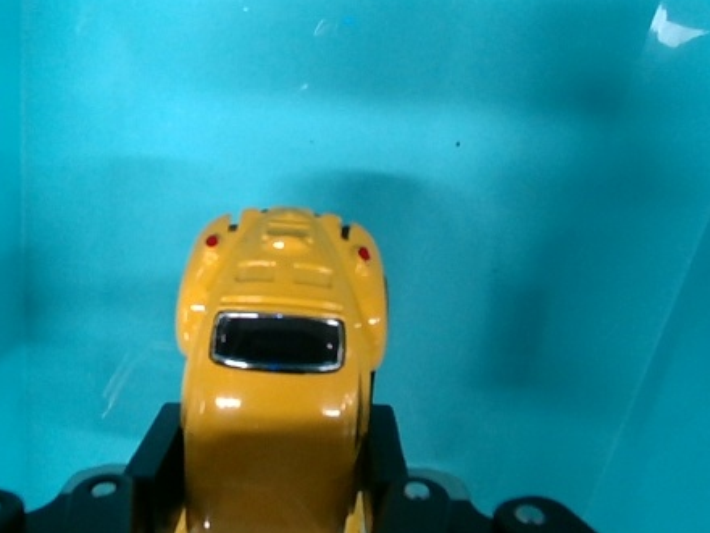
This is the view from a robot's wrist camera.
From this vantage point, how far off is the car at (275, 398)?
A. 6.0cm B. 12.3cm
B. 12.3cm
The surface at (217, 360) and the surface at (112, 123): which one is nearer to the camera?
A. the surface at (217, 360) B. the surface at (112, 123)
A. the surface at (217, 360)
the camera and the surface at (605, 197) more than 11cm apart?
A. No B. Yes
B. Yes
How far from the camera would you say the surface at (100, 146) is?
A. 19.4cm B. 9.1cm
A. 19.4cm
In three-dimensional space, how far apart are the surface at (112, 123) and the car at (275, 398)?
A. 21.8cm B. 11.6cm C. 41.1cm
B. 11.6cm
